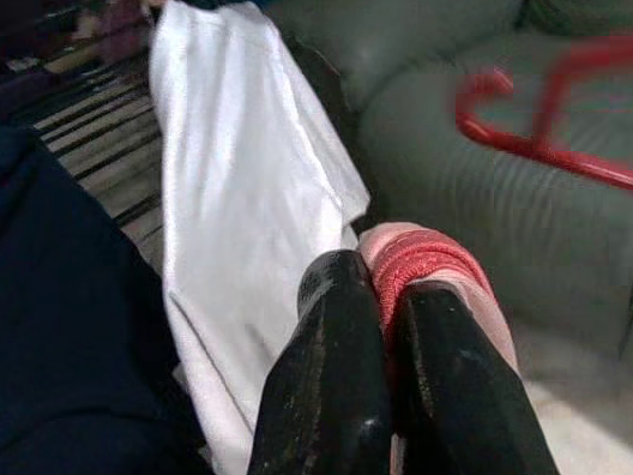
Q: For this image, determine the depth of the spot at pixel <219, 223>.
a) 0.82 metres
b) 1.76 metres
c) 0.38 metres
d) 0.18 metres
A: c
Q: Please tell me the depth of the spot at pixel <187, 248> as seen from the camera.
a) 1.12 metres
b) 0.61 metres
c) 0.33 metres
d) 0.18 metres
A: c
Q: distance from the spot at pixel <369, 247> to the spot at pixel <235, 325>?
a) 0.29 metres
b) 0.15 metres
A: a
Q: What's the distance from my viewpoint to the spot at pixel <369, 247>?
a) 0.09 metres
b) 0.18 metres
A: a
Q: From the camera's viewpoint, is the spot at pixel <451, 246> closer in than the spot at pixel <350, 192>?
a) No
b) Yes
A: b
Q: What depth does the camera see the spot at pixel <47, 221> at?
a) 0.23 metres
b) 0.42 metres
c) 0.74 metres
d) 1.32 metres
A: b
